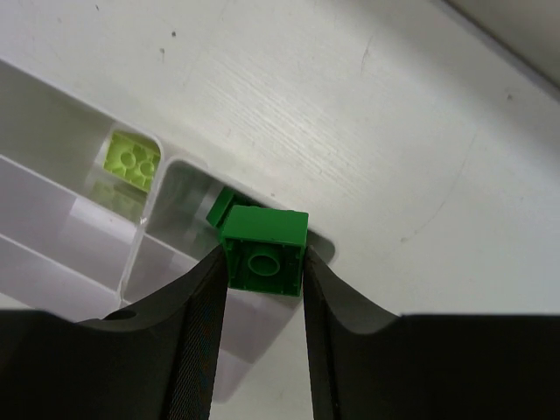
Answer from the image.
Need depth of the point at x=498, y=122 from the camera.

About 11.8 inches from the camera.

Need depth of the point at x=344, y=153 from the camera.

About 11.7 inches from the camera.

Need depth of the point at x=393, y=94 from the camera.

About 11.6 inches from the camera.

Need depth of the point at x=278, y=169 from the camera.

About 11.7 inches from the camera.

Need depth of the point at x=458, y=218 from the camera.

About 12.1 inches from the camera.

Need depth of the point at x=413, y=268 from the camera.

About 12.2 inches from the camera.

